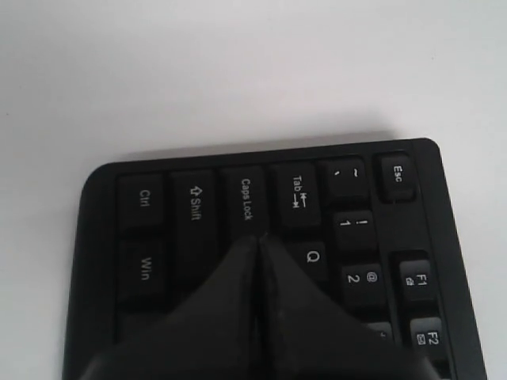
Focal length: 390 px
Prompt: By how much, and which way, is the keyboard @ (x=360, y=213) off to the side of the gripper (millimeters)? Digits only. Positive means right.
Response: +37

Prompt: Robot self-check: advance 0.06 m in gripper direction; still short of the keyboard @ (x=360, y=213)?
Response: No

